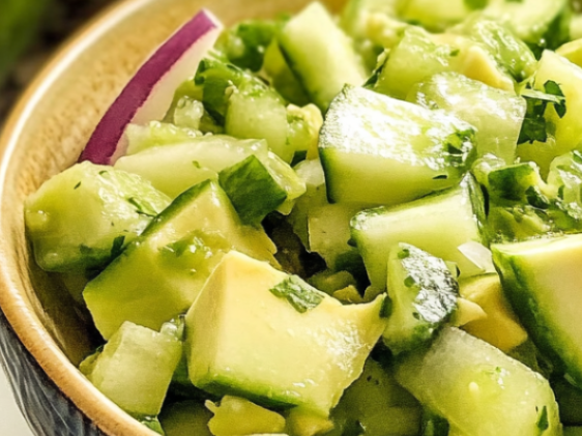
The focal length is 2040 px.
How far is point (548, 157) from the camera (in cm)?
32.8
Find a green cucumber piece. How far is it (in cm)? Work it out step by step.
Position in the image: (256, 330)
Edges: (186, 320), (367, 355)
Apparent size = √((367 - 186)² + (355 - 320)²) = 184 px
True size ≈ 2.6 cm
Distance = focal length × true size / apparent size = 2040 × 2.6 / 184 = 28.8 cm
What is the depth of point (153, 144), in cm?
33.2
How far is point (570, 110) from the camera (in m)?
0.329
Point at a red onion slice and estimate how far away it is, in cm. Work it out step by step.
Position in the image: (152, 86)
Edges: (89, 162), (213, 16)
Apparent size = √((213 - 89)² + (162 - 16)²) = 192 px
True size ≈ 3.3 cm
Distance = focal length × true size / apparent size = 2040 × 3.3 / 192 = 35.1 cm
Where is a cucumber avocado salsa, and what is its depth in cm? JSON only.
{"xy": [490, 261], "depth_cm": 30.3}
